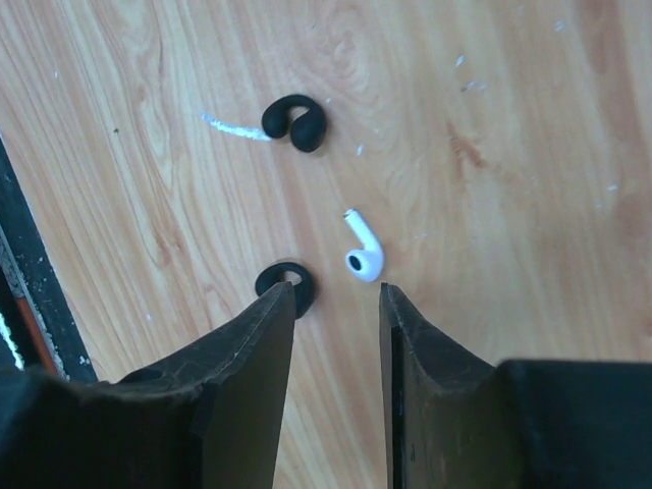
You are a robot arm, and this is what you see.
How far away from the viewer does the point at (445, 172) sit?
Roughly 18.4cm.

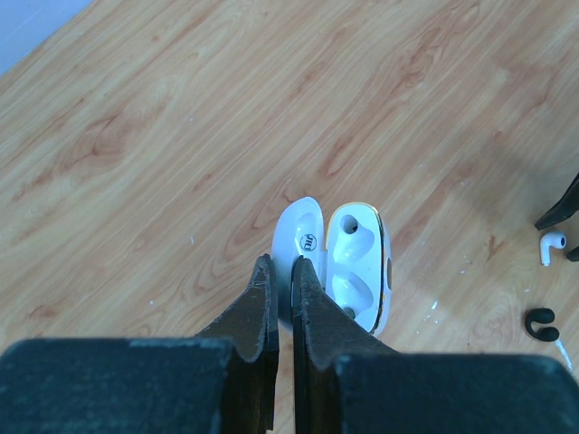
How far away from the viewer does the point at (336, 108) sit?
Roughly 39.0cm.

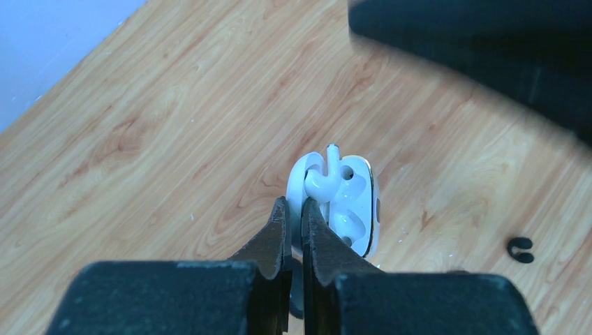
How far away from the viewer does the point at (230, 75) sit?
Roughly 40.5cm.

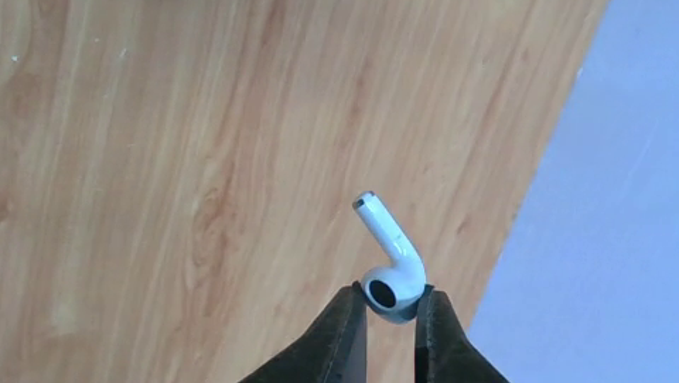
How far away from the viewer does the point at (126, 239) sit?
Roughly 30.9cm.

